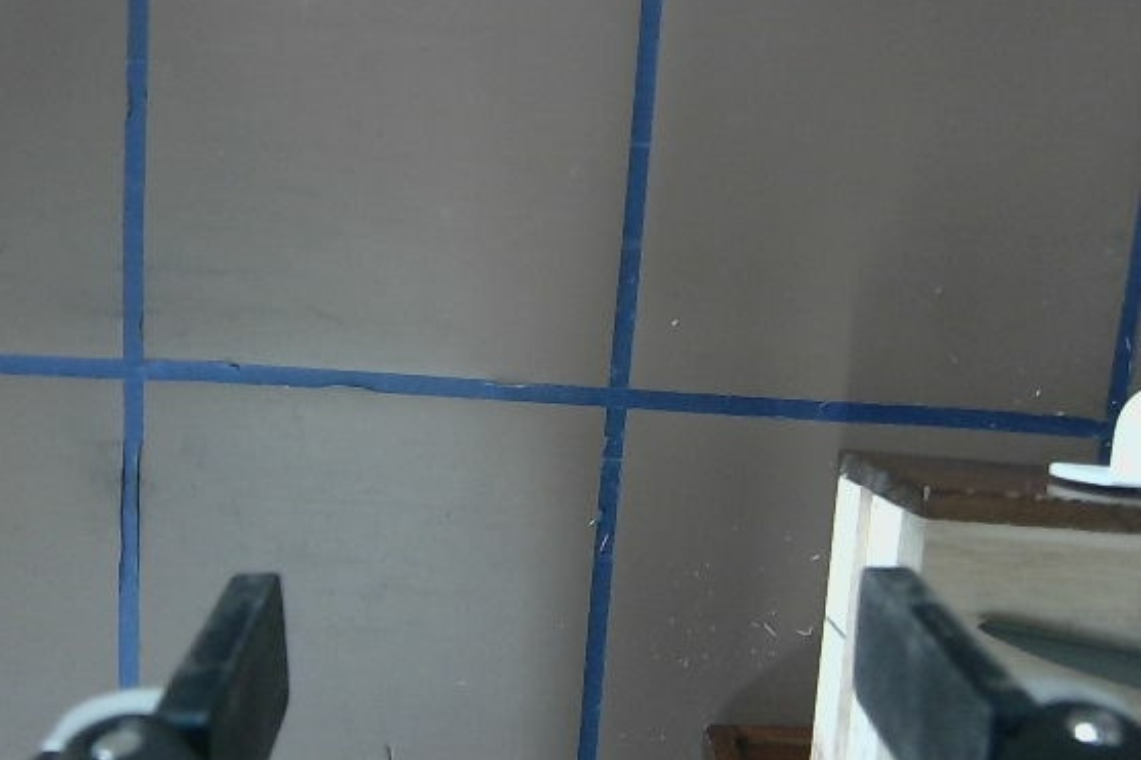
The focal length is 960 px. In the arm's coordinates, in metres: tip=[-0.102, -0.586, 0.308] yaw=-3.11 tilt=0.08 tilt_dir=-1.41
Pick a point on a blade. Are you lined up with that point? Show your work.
Blade: at (1092, 656)
Where the gripper would land: (547, 349)
Offset right in the picture ≈ 0.202 m
Offset up in the picture ≈ -0.104 m
Picture right, in the arm's axes = (cos(yaw), sin(yaw)) = (cos(-3.11), sin(-3.11)) = (-1.000, -0.032)
Picture up, in the arm's axes = (-sin(yaw), cos(yaw)) = (0.032, -1.000)
Move = offset right × picture right + offset up × picture up = 0.202 × (-1.000, -0.032) + (-0.104) × (0.032, -1.000) = (-0.205, 0.098) m
Goal = tip + move = (-0.102, -0.586) + (-0.205, 0.098) = (-0.307, -0.488) m
Length of the move = √((-0.205)² + 0.098²) = 0.227 m
Lined up (within 0.02 m)? 0.227 ≥ 0.02, so no
